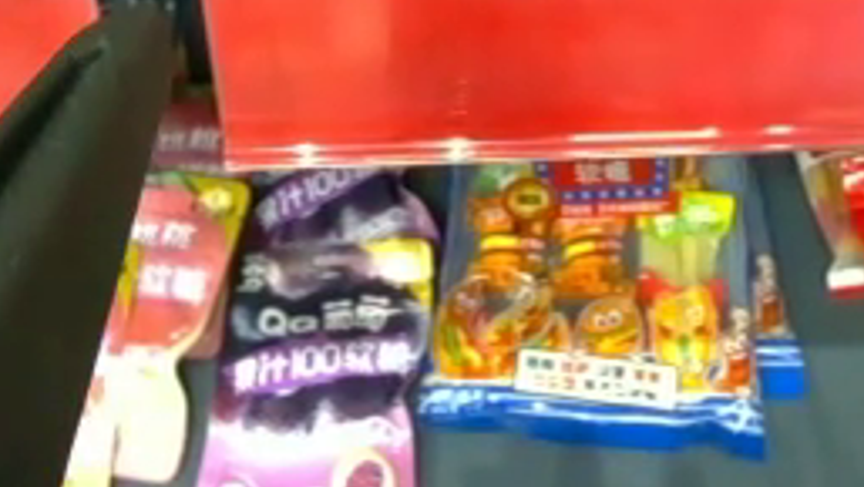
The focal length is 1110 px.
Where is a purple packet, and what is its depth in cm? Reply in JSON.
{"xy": [307, 461], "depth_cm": 48.1}
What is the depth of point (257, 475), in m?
0.481
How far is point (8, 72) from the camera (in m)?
0.174
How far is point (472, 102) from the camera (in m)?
0.181
